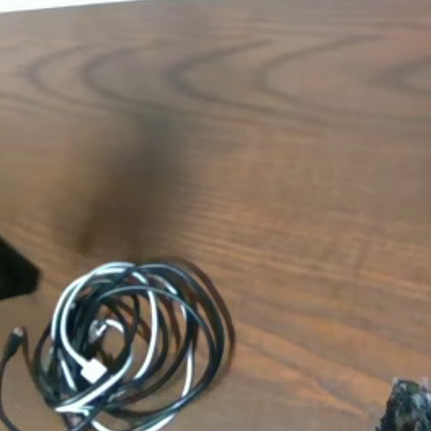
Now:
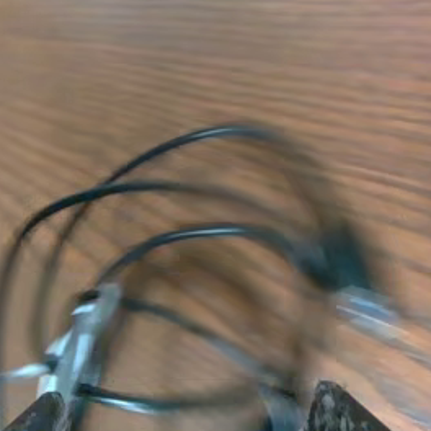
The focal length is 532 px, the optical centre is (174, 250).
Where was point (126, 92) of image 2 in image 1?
[30, 183]
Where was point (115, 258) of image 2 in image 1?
hidden
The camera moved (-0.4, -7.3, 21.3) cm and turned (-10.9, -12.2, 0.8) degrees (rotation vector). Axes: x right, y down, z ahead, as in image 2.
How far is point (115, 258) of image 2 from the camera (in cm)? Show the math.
Same point in image 1: hidden, so can't triangulate
Depth by eye ~ 27.6 cm
